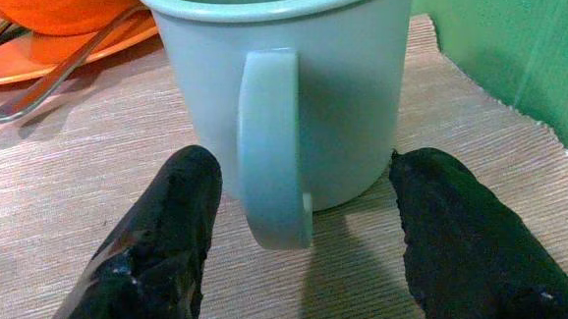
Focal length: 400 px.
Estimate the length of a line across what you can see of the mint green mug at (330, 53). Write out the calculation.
True span: about 6.9 cm
Endpoints: (191, 113), (408, 21)
Apparent span = sqrt((408 - 191)^2 + (113 - 21)^2) = 236 px
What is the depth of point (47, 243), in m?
0.14
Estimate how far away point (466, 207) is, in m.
0.07
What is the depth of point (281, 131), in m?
0.08
